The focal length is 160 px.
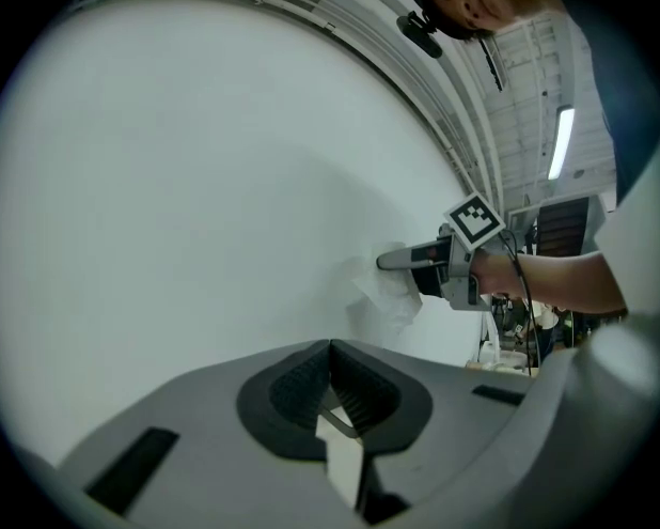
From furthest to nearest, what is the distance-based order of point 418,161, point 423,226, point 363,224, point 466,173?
point 466,173
point 418,161
point 423,226
point 363,224

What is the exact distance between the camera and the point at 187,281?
144 millimetres

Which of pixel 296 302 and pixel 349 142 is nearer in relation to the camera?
pixel 296 302

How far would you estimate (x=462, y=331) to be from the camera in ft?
2.53

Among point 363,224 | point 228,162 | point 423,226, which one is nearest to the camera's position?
point 228,162

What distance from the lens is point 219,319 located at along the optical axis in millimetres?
160

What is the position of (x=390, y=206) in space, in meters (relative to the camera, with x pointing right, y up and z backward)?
(0.159, 0.152, -0.396)

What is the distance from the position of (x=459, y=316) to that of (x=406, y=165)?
32.11 inches

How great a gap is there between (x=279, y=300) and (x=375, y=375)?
0.17 meters

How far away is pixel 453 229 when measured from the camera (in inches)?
7.52

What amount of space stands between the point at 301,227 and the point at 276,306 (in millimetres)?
121

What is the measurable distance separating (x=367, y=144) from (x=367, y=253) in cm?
32.3

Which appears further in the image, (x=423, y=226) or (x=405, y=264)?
(x=423, y=226)

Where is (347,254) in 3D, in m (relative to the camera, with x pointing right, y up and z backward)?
(0.032, 0.017, -0.287)

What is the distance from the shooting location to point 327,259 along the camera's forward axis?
0.26 meters

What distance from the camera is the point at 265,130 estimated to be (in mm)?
215

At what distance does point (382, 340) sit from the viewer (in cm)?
32.0

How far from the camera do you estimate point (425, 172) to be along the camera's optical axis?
66.1cm

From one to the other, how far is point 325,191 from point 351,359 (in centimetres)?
26.5

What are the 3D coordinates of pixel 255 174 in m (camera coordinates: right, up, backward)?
(-0.107, 0.130, -0.202)

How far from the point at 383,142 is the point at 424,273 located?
1.514 ft

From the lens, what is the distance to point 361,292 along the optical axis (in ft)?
0.97

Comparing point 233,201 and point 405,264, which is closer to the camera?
point 233,201
